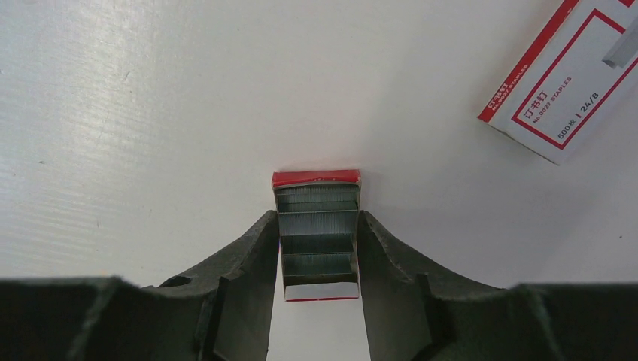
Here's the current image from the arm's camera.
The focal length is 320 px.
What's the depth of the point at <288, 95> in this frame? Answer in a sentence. That's 12.9 centimeters.
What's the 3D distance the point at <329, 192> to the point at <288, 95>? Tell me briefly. 4.3 centimeters
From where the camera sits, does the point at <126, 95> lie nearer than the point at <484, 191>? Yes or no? Yes
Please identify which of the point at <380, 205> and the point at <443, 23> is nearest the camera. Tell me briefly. The point at <443, 23>, I think.
